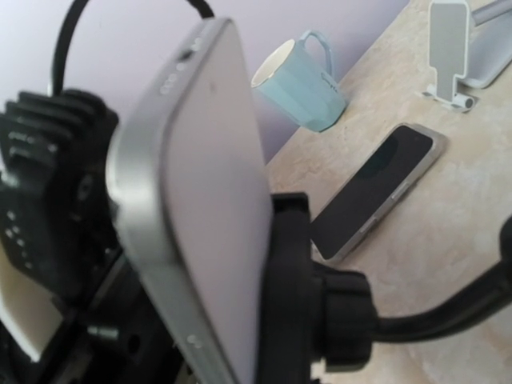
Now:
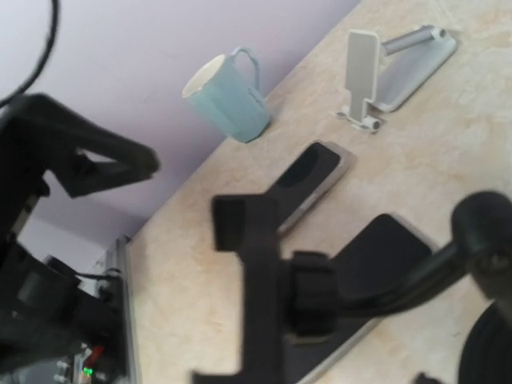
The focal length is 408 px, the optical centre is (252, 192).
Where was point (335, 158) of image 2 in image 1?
[427, 141]
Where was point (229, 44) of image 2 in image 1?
[296, 30]
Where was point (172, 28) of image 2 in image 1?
[235, 16]
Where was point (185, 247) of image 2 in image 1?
hidden
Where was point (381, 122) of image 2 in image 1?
[474, 100]
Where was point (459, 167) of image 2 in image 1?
out of view
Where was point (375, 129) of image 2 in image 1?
[468, 107]
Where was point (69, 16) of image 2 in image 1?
[128, 10]
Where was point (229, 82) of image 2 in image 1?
[301, 67]
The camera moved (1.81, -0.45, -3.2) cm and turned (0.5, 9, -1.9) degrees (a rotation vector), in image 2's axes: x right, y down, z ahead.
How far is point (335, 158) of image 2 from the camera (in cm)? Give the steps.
Match in image 1: (427, 141)
Lens distortion: too large to triangulate
Estimated depth ≈ 39.5 cm
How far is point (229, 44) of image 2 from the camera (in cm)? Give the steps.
Match in image 1: (296, 30)
Lens distortion: too large to triangulate
Estimated depth ≈ 64.7 cm
